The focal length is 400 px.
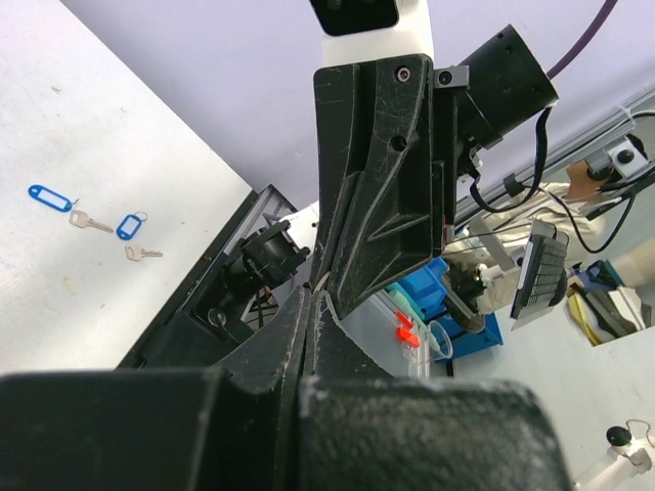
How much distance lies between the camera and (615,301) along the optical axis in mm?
2443

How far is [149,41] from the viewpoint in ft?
2.455

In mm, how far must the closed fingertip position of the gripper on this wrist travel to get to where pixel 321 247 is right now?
27

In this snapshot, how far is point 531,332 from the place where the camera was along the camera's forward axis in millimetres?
2623

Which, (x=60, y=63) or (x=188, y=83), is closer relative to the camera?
(x=60, y=63)

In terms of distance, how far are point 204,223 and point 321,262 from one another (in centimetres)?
55.0

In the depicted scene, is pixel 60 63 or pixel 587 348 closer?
pixel 60 63

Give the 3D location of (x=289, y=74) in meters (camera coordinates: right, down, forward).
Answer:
(-0.067, -0.325, 0.740)

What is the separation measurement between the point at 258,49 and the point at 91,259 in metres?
0.473

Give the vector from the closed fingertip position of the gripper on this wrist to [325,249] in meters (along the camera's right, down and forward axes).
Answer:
(0.005, -0.018, 0.018)

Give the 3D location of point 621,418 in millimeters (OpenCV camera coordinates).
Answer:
(1458, 830, 1956)

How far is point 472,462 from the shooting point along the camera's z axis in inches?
1.17

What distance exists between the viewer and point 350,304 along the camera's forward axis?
0.540 feet

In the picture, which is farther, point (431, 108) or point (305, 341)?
point (431, 108)

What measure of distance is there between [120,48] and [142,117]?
0.187m

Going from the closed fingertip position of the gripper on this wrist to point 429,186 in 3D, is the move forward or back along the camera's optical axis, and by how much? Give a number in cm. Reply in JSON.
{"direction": "forward", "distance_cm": 4.9}

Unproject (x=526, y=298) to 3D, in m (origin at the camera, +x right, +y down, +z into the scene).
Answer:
(0.335, 0.080, 0.667)

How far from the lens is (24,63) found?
22.24 inches

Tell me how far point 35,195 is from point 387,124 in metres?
0.482

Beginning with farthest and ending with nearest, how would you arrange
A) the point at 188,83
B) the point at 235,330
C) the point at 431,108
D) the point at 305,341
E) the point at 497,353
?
the point at 497,353
the point at 188,83
the point at 235,330
the point at 431,108
the point at 305,341

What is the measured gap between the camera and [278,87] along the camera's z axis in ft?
2.483

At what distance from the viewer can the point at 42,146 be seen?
521mm

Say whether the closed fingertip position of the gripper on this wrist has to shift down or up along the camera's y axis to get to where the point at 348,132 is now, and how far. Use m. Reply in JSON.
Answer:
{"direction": "up", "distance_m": 0.073}

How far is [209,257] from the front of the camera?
25.45 inches

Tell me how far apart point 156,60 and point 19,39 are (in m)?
0.227

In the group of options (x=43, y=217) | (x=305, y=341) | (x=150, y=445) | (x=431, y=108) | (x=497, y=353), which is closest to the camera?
(x=150, y=445)

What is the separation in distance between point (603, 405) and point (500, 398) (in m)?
2.589
